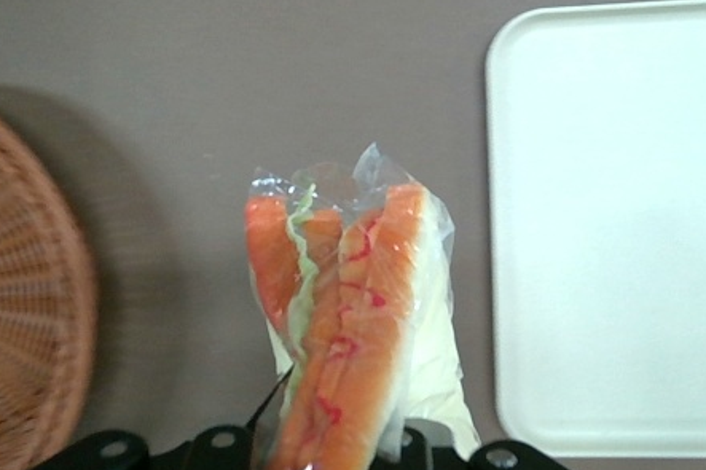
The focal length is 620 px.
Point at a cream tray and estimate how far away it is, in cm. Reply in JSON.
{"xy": [703, 223], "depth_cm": 36.2}
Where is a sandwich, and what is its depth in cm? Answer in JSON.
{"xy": [345, 346], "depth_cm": 12.1}
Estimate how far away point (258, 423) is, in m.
0.128
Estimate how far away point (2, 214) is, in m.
0.395
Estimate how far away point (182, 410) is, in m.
0.407
